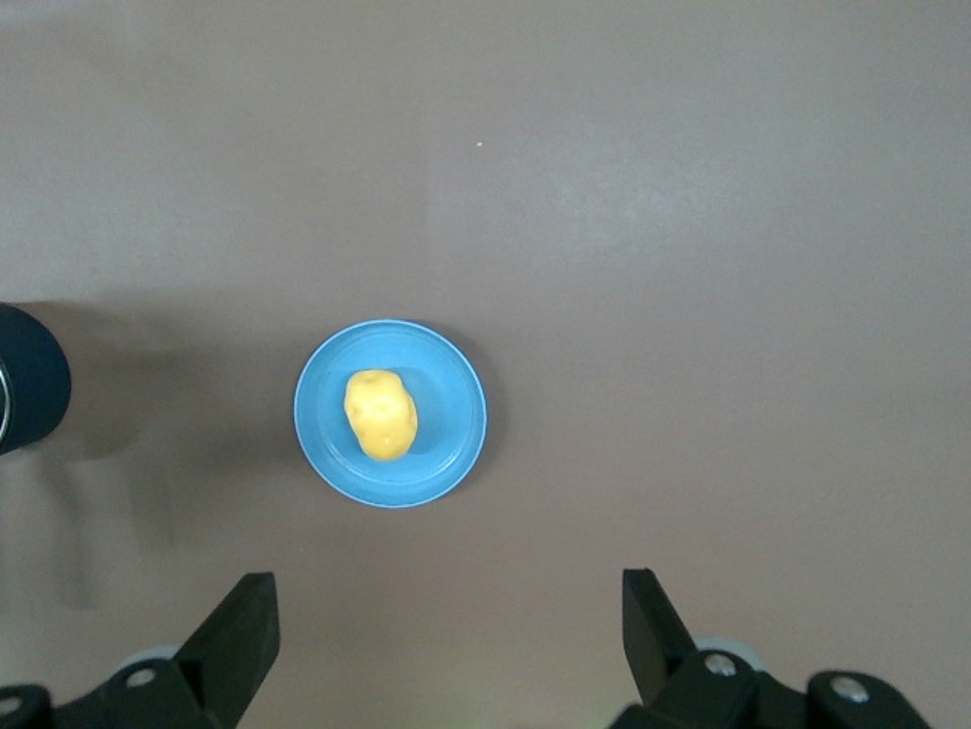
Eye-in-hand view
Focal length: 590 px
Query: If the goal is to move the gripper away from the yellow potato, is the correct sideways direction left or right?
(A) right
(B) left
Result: (A) right
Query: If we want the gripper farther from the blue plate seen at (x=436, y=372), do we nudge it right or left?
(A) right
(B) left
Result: (A) right
